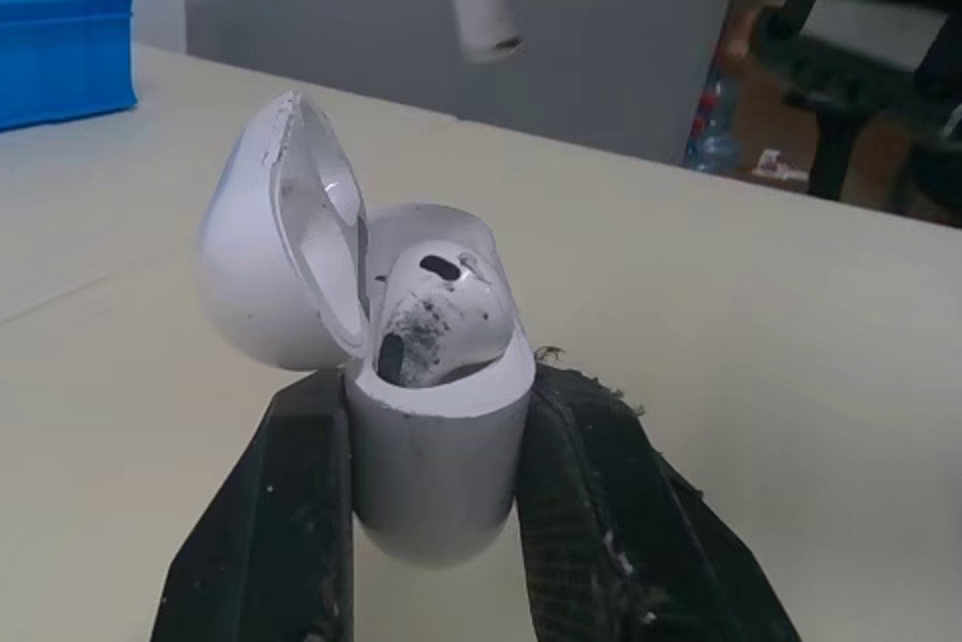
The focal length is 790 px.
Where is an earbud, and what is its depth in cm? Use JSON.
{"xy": [445, 323], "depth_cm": 7.8}
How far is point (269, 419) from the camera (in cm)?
7.6
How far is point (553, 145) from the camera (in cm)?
57.3
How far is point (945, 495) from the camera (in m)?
0.25
